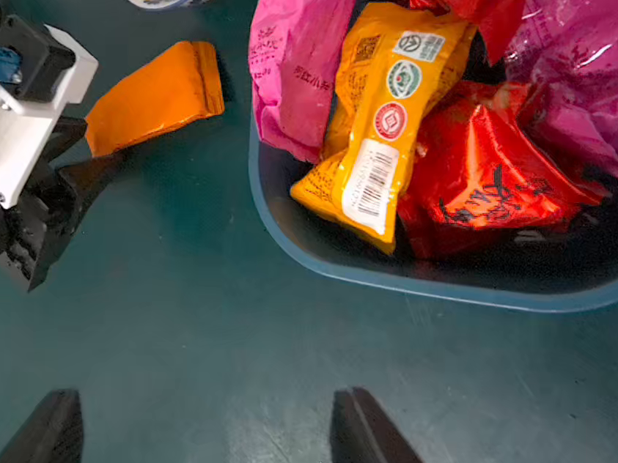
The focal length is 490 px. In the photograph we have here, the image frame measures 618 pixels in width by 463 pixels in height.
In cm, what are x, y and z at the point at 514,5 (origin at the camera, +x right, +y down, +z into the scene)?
(7.7, -8.4, 21.0)

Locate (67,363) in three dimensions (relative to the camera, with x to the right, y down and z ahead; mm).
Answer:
(-193, 100, 378)

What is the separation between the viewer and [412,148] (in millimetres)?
216

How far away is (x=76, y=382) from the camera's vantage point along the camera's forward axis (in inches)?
14.70

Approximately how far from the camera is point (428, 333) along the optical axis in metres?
0.281

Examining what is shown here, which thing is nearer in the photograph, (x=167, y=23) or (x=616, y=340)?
(x=616, y=340)

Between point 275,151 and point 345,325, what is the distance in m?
0.102

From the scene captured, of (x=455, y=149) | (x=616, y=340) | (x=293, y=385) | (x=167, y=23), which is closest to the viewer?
(x=455, y=149)

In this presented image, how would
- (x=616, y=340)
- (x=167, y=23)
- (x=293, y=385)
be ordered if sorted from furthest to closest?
(x=167, y=23)
(x=293, y=385)
(x=616, y=340)

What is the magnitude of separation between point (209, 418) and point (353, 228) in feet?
0.521

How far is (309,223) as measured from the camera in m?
0.255

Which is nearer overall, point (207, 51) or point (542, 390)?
point (542, 390)

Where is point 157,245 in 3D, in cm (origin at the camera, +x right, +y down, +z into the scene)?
(-11.1, 1.0, 35.0)

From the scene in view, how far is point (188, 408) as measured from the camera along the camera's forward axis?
0.332m

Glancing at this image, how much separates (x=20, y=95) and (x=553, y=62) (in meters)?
0.247

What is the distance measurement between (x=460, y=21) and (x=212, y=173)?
180 mm

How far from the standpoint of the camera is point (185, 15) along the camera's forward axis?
1.144 feet

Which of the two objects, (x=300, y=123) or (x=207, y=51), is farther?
(x=207, y=51)

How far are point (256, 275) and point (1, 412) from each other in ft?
0.910

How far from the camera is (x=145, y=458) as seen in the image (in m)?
0.344

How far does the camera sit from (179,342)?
339mm

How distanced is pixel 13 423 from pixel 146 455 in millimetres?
151

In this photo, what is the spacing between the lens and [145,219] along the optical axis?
1.168 feet
